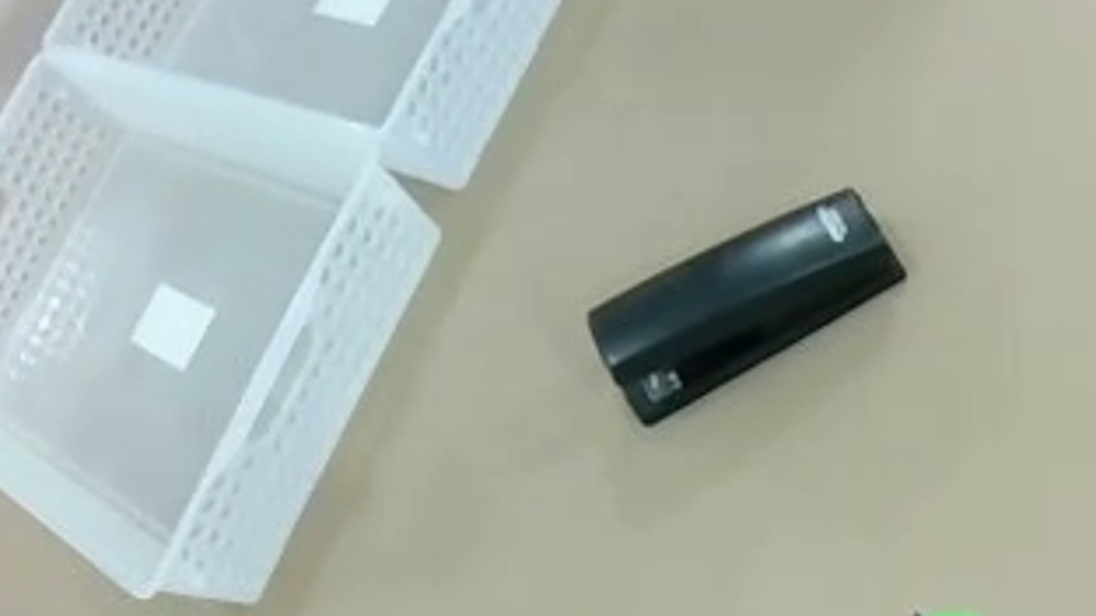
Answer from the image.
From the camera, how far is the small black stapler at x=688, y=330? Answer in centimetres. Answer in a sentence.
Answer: The estimated depth of the small black stapler at x=688, y=330 from the camera is 46.0 cm.
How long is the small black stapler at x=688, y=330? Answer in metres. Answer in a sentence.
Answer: The maximum extent of the small black stapler at x=688, y=330 is roughly 0.110 m.
